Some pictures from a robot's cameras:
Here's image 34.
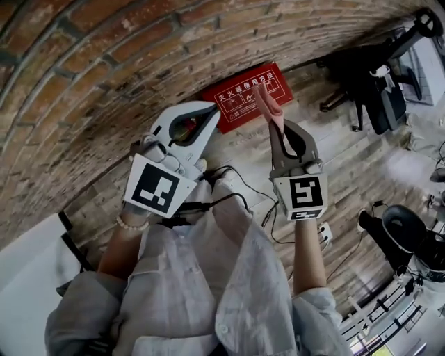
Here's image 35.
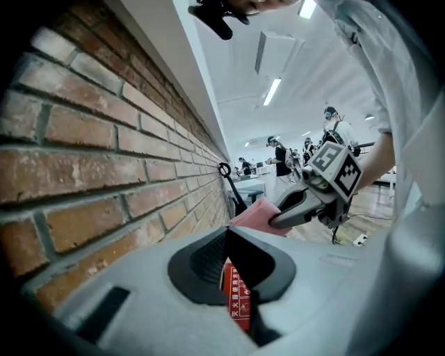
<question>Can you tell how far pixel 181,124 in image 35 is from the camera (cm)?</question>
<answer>42.2</answer>
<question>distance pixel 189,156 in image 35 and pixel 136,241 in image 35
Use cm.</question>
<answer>39.8</answer>
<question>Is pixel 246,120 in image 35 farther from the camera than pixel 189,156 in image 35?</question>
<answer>yes</answer>
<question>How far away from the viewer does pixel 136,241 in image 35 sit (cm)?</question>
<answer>12.9</answer>
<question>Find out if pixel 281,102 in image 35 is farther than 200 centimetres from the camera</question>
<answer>yes</answer>
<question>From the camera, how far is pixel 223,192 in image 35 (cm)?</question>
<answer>119.5</answer>
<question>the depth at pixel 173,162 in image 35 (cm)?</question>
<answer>31.6</answer>
